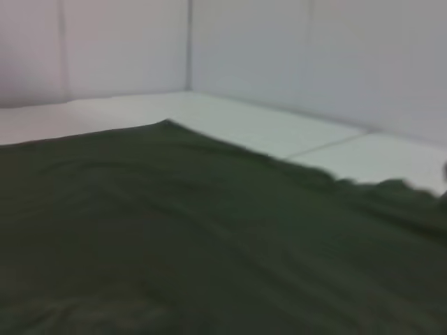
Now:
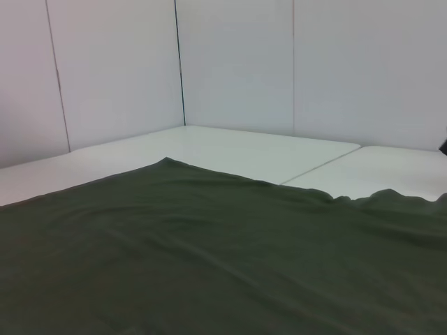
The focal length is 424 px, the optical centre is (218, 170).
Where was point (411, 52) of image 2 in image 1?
[433, 40]
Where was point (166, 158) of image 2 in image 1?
[168, 119]
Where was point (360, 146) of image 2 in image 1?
[365, 131]
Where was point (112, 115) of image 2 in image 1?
[116, 68]
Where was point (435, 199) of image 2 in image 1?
[440, 194]
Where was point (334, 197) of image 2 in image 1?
[339, 178]
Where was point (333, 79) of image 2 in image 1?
[349, 59]
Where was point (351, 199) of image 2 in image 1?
[357, 182]
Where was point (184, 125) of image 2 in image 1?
[187, 89]
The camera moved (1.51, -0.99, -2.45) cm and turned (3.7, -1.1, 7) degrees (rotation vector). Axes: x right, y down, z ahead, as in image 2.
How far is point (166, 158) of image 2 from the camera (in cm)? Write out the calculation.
Same point in image 1: (168, 119)
Lens distortion: small
With the camera's turn undone = (168, 119) rotated by (-3.7, 1.1, -7) degrees = (172, 153)
Disparity in x = 172 − 166 = 6 px, too small to triangulate
Depth by eye ≈ 88.7 cm
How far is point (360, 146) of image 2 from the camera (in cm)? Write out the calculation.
Same point in image 1: (365, 131)
Lens distortion: small
With the camera's turn undone = (365, 131) rotated by (-3.7, 1.1, -7) degrees = (369, 140)
Disparity in x = 369 − 360 = 9 px, too small to triangulate
Depth by eye ≈ 94.7 cm
